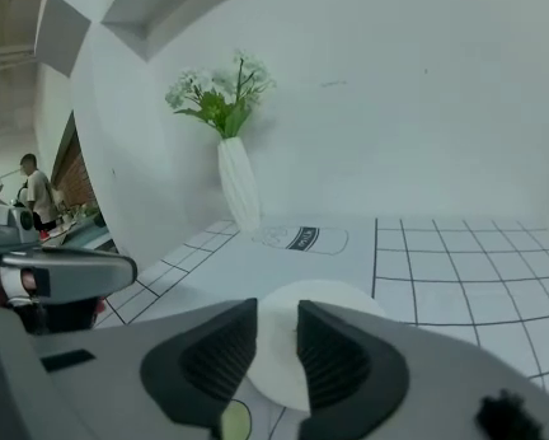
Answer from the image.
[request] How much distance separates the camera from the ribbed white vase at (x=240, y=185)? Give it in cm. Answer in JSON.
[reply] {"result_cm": 39.2}
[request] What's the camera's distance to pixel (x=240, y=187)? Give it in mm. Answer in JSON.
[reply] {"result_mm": 394}
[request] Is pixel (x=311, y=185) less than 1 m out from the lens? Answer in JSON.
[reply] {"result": true}
